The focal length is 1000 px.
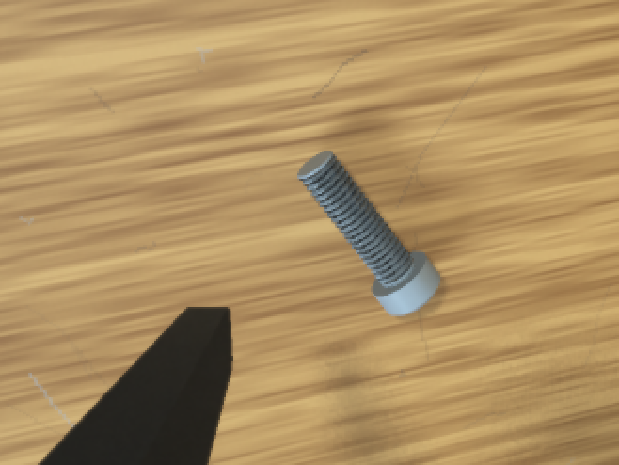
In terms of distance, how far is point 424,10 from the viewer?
0.590 ft

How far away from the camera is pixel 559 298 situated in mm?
202

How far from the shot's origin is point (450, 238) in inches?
7.62

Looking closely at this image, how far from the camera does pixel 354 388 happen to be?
0.199 m

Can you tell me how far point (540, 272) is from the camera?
0.653 ft

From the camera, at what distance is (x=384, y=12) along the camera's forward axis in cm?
17.9

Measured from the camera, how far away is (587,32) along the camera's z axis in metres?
0.187

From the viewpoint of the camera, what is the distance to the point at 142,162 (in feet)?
0.587
